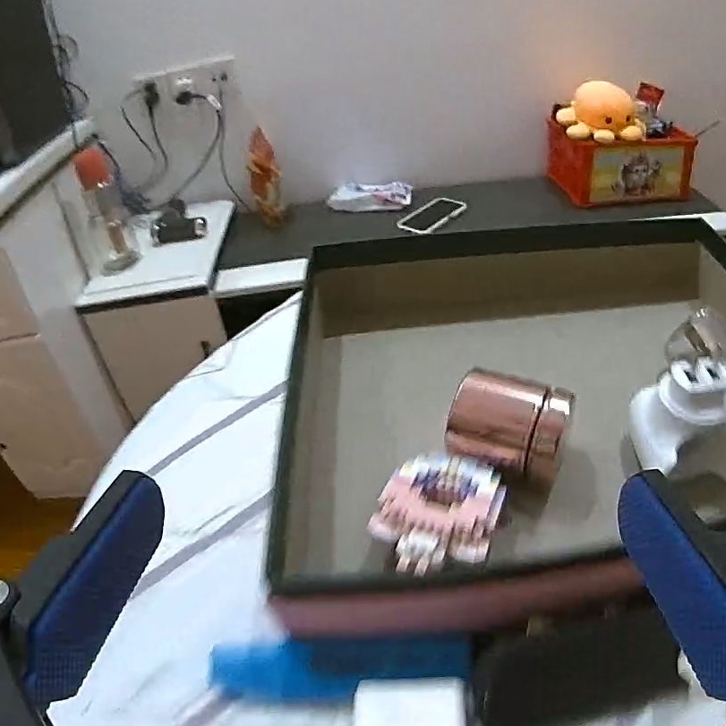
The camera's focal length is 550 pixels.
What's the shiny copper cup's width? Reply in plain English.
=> The shiny copper cup is approximately 52 millimetres in width.
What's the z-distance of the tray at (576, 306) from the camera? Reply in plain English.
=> From the viewpoint of this photo, the tray at (576, 306) is 359 millimetres away.
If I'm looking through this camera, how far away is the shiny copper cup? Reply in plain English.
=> In camera coordinates, the shiny copper cup has a depth of 231 millimetres.
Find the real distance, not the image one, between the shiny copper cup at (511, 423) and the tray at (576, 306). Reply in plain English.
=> distance from the shiny copper cup at (511, 423) to the tray at (576, 306) is roughly 158 millimetres
